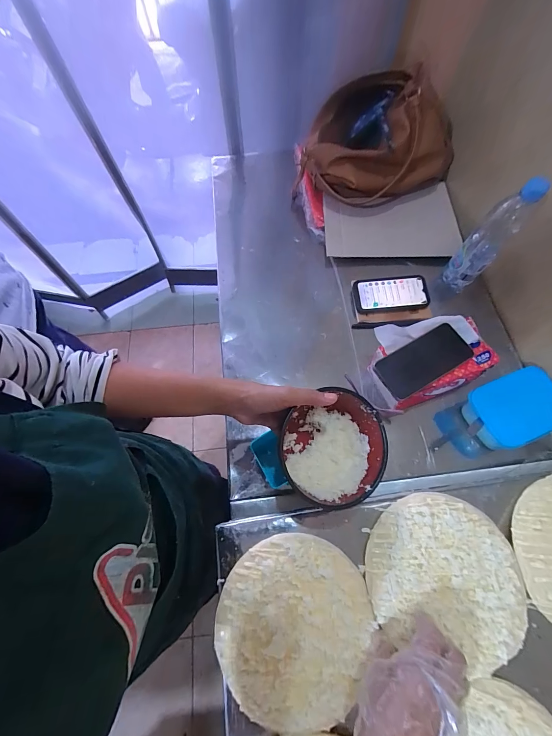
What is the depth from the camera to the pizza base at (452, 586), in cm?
39.9
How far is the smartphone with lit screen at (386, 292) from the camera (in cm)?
65.9
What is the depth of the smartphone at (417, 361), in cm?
52.6
